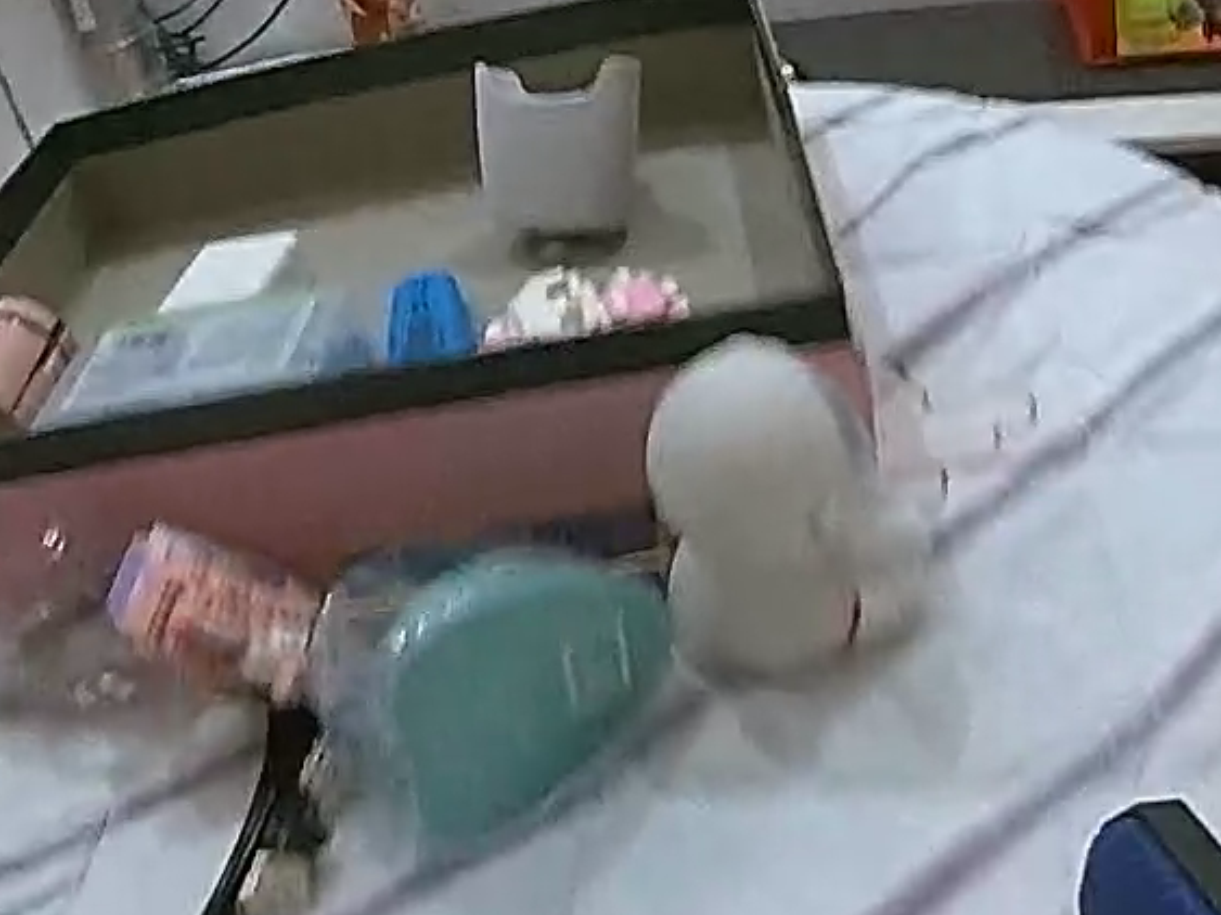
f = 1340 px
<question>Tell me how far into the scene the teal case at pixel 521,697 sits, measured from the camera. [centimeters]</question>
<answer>25.0</answer>
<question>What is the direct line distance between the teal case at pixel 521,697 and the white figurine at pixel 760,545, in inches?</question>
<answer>2.1</answer>
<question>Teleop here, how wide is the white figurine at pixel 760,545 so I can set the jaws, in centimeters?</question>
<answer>4.3</answer>
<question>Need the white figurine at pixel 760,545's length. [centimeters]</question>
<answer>6.8</answer>
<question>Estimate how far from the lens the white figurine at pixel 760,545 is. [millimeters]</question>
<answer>245</answer>
